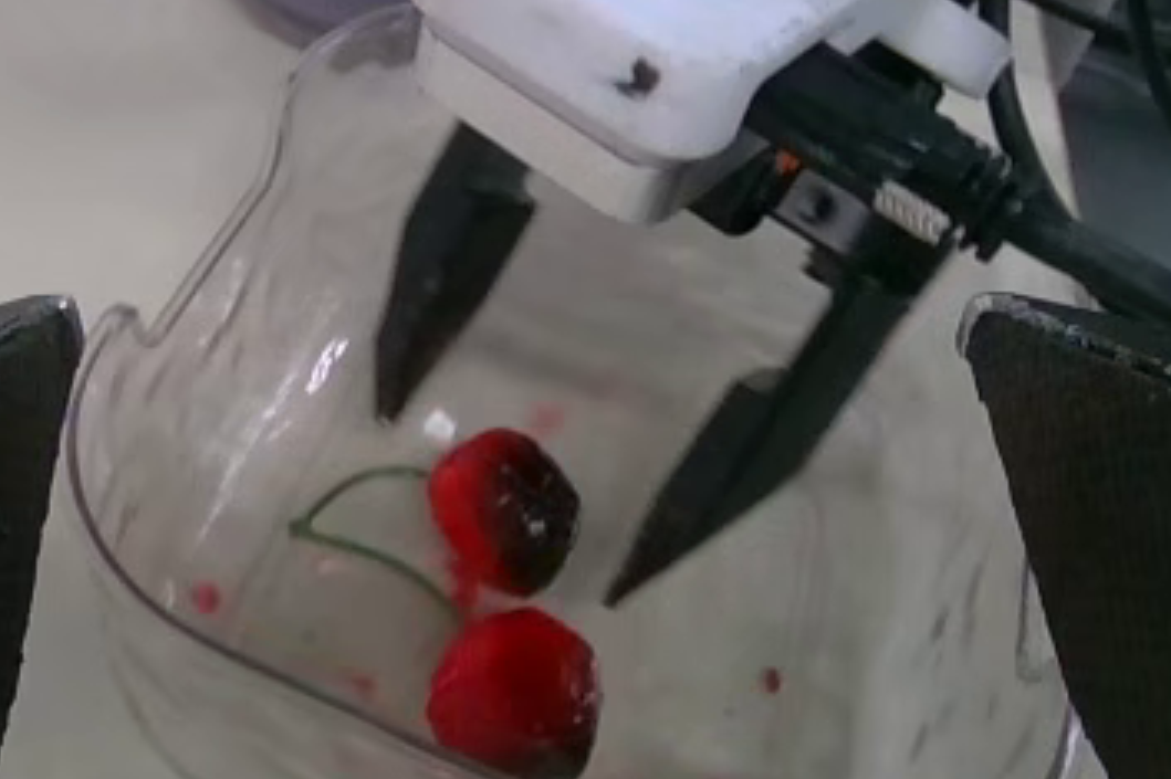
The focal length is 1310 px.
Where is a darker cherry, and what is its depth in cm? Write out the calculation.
Pixel: (509, 508)
Opposite edges: (439, 534), (575, 491)
Span in pixels = √((575 − 439)² + (534 − 491)²) = 143 px
Real span ≈ 2.7 cm
Depth = focal length × real span ÷ span in pixels = 1310 × 2.7 ÷ 143 = 24.7 cm
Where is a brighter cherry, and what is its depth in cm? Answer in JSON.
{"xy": [515, 687], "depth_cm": 21.5}
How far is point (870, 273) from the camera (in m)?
0.186
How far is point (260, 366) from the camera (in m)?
0.283
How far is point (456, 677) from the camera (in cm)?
21.9
